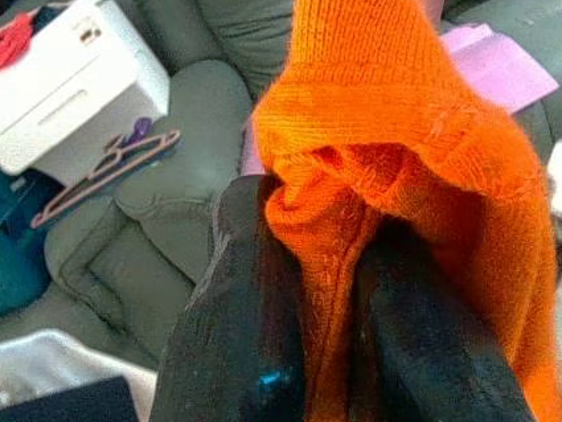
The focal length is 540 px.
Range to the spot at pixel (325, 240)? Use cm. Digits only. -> 7.1
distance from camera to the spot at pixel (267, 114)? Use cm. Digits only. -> 6.8
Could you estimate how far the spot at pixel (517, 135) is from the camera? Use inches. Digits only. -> 2.5
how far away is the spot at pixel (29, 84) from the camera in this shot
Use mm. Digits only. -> 1065
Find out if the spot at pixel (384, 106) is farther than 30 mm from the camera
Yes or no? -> Yes
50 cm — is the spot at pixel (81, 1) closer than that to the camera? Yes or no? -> No
